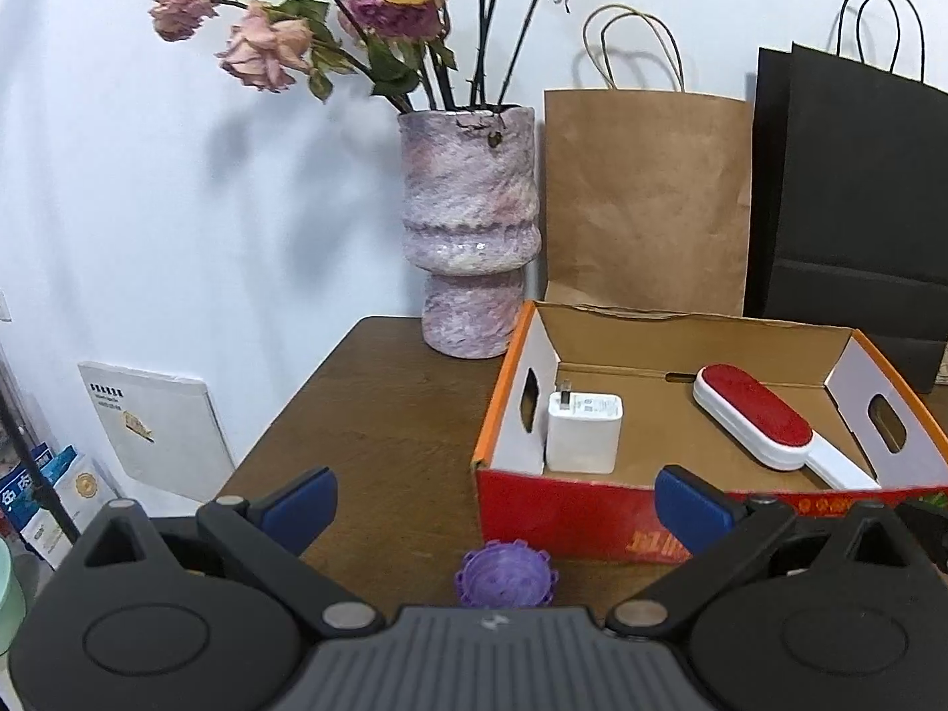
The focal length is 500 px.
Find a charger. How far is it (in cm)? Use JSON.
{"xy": [584, 433], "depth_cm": 33.0}
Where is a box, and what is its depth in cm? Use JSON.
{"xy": [589, 516], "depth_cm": 25.4}
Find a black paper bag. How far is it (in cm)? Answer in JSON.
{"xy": [868, 202], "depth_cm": 35.4}
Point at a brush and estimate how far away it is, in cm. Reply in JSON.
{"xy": [761, 426], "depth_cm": 33.9}
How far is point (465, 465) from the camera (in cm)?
36.0
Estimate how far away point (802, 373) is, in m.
0.425
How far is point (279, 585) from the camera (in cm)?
6.4
